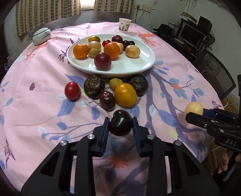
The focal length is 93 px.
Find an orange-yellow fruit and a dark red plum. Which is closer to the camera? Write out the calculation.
Orange-yellow fruit: at (125, 95), depth ≈ 14.6 cm
Dark red plum: at (102, 61), depth ≈ 18.8 cm
Comparison: 14.6 < 18.8
Answer: orange-yellow fruit
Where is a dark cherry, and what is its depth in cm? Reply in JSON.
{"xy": [120, 122], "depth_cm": 10.5}
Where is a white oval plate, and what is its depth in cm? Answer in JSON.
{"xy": [129, 66], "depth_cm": 23.1}
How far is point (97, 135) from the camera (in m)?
0.081
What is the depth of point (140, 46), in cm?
29.4
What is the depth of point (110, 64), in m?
0.200
